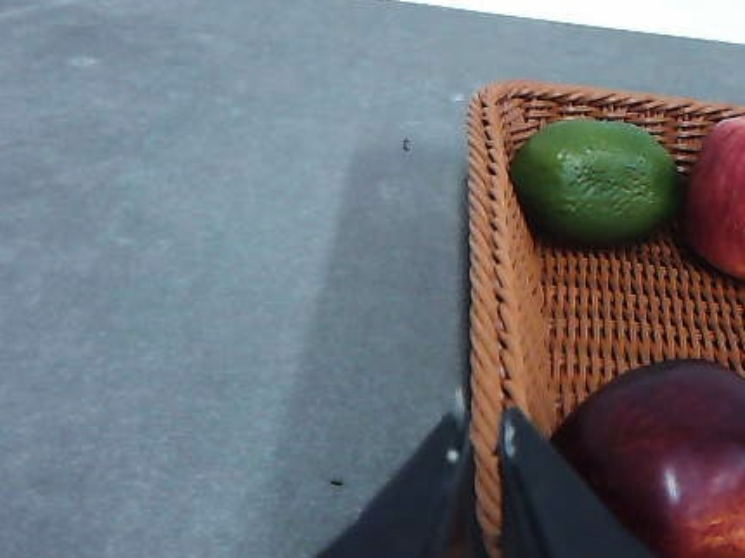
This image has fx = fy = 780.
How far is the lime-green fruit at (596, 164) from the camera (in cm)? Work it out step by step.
Actual size ≈ 5.7 cm
Edge pixels: (596, 120), (596, 245)
Apparent size = 245 − 120 = 125 px
Distance = focal length × actual size ÷ apparent size = 780 × 5.7 ÷ 125 = 35.6 cm
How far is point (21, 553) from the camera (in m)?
0.221
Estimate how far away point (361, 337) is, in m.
0.319
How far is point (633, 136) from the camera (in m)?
0.362
